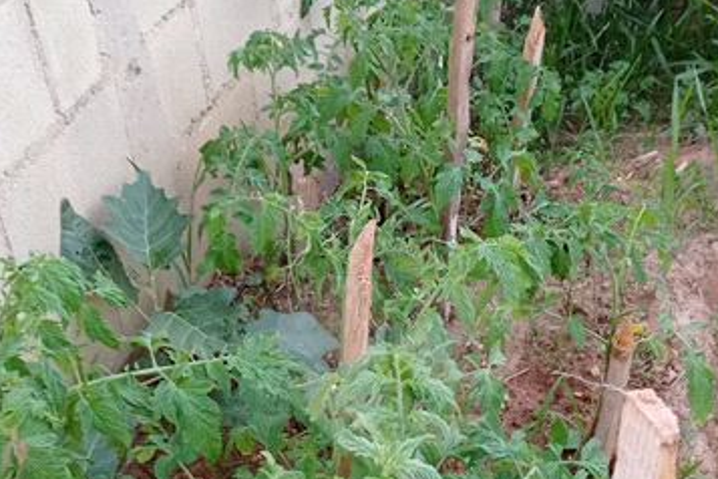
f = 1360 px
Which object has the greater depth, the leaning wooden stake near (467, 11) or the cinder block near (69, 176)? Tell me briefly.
The leaning wooden stake is deeper.
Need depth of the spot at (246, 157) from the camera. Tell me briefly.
That's 2.46 metres.
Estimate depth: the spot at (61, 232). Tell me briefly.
Roughly 2.12 metres.
